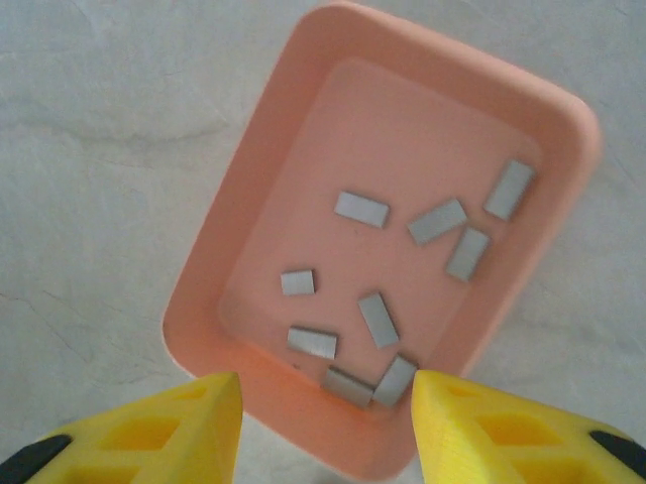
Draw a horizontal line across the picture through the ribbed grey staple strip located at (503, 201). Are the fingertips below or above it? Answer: below
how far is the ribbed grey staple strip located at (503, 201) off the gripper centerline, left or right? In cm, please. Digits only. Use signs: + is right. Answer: +8
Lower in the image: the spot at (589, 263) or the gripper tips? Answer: the gripper tips
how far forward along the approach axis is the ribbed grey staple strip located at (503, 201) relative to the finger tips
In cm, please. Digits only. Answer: 11
